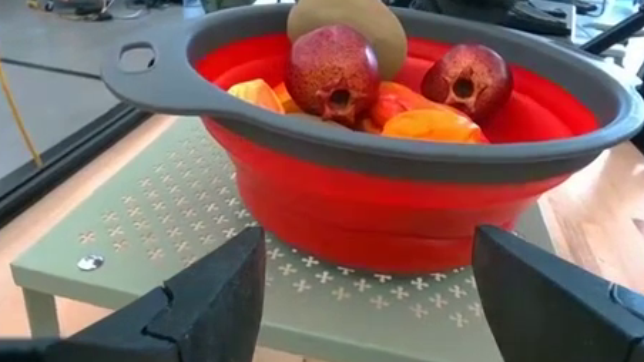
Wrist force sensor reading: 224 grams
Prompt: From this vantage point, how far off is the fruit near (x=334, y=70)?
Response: 205 millimetres

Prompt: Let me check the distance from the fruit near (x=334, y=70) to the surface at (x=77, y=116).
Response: 2887 millimetres

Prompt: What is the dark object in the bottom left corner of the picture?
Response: It is one of the gripper's black fingers.

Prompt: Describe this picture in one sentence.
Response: A red and grey basket holding dark red and orange fruit sits on a pale green perforated stand, with two dark gripper fingers in front of it.

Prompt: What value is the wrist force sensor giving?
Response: 224 grams

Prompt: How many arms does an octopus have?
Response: Eight arms

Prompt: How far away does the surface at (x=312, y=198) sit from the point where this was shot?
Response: 161 millimetres

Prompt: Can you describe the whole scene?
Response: A red basket with a grey rim and handles stands on a pale green surface patterned with small cross-shaped marks. Inside it are dark red pomegranate-like fruits, some orange items and a tan rounded object. Black gripper fingers reach in from the bottom corners, and there is a light wooden surface below and some cables in the background.

